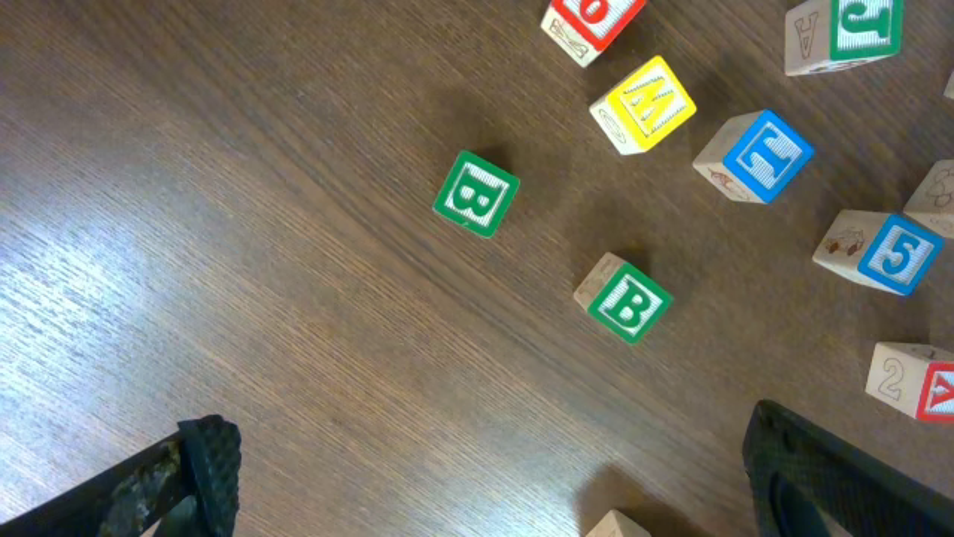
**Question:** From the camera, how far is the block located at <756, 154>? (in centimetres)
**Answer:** ~21.3 centimetres.

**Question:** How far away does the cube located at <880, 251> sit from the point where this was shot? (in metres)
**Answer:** ~0.222 metres.

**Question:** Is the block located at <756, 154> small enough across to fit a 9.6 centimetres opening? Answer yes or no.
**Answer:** Yes.

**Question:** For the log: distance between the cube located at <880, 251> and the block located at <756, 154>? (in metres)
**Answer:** ~0.076 metres.

